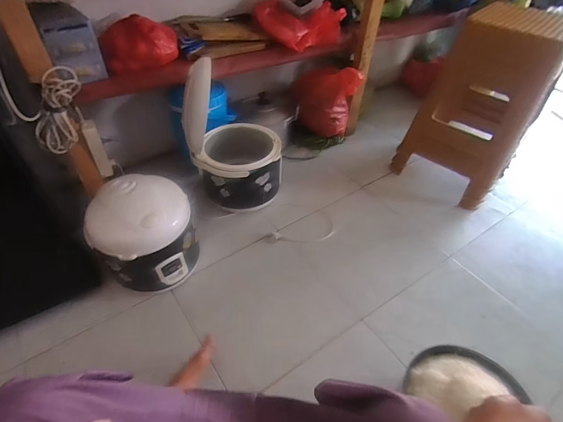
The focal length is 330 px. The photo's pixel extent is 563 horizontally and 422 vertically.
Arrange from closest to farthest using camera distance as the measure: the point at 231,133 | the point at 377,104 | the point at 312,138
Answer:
the point at 231,133
the point at 312,138
the point at 377,104

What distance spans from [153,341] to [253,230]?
458mm

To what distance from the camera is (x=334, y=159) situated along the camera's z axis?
1.44 metres

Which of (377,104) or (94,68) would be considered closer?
(94,68)

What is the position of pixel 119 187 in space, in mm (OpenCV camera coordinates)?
(-427, -61, 845)

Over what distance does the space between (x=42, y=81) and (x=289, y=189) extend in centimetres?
85.8

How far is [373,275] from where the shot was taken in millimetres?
982

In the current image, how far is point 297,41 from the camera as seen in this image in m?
1.16

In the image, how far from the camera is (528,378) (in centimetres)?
83.3

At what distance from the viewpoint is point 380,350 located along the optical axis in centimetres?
83.7

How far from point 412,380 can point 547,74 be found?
0.90 meters

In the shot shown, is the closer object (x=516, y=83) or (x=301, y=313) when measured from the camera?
(x=301, y=313)

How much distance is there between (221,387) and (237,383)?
0.04 meters

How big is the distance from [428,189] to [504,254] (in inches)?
12.77

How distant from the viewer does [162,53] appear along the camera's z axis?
96.1 cm

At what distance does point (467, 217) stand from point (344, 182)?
0.46 metres

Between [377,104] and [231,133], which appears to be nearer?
[231,133]

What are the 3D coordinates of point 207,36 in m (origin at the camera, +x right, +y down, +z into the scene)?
(-0.235, -0.547, 1.054)

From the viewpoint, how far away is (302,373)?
0.80 meters

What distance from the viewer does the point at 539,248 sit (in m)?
1.13

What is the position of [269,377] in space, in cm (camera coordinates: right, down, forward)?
(-3.1, 41.0, 78.4)

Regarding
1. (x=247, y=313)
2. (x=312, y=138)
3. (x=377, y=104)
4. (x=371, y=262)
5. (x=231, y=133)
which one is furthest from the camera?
(x=377, y=104)

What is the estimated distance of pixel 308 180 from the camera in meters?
1.39
